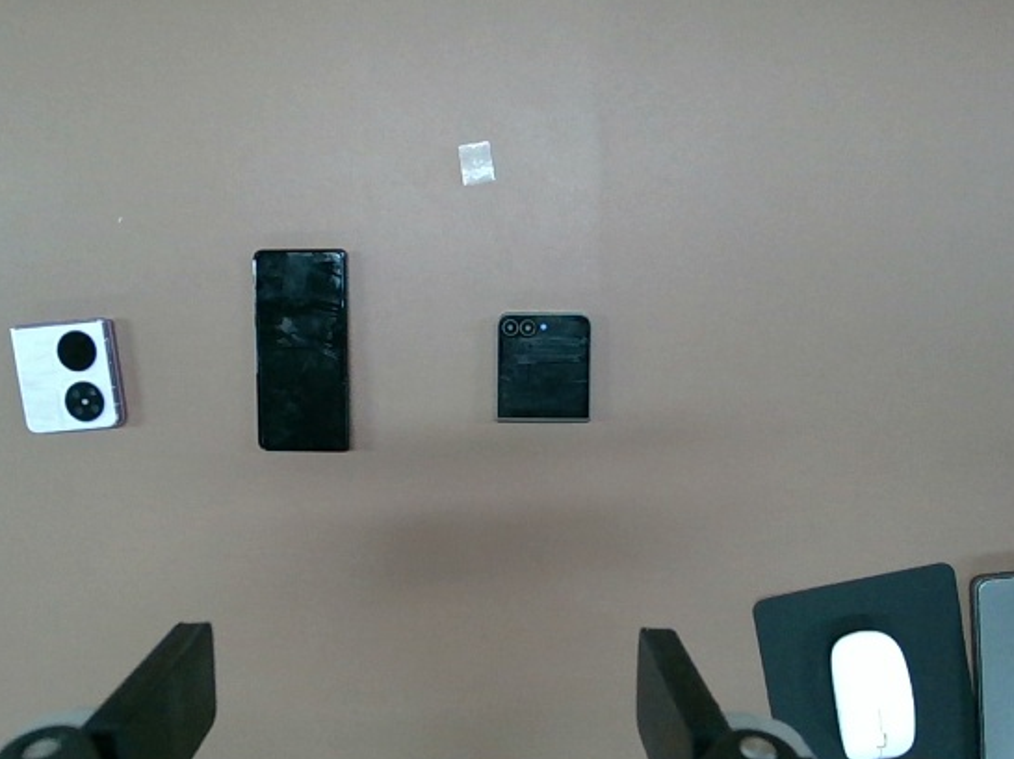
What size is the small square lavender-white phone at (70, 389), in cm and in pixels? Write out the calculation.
True span ≈ 8.3 cm
Edge pixels: (62, 324), (75, 429)
Span in pixels = √((75 - 62)² + (429 - 324)²) = 106 px
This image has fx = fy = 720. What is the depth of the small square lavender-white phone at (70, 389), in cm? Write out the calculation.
Depth = focal length × true span / span in pixels = 720 × 8.3 / 106 = 56.4 cm
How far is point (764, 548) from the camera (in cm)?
56.8
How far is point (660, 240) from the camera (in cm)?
54.0
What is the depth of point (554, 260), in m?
0.545
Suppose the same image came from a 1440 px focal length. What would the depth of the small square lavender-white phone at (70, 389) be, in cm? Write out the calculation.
Depth = focal length × true span / span in pixels = 1440 × 8.3 / 106 = 112.8 cm
